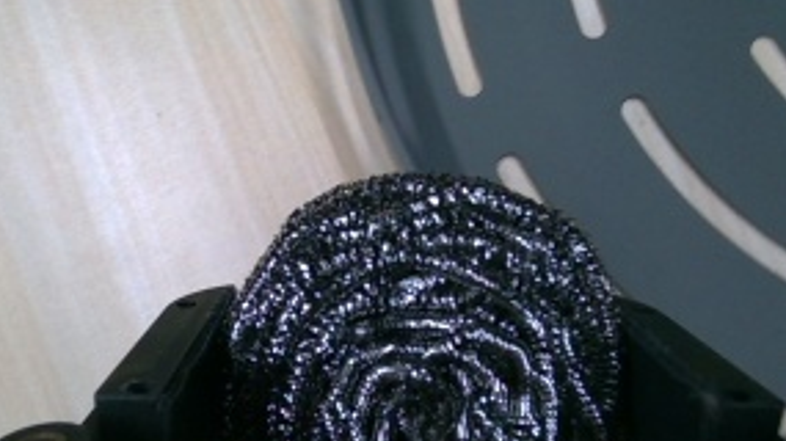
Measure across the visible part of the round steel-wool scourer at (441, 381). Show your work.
Actual size ≈ 4.3 cm
Edges: (235, 381), (616, 381)
Size in pixels = 616 − 235 = 381 px
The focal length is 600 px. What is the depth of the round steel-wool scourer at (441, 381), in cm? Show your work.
Distance = focal length × actual size ÷ size in pixels = 600 × 4.3 ÷ 381 = 6.8 cm
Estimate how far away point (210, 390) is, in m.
0.08
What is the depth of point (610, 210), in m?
0.18
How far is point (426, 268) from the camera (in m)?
0.06
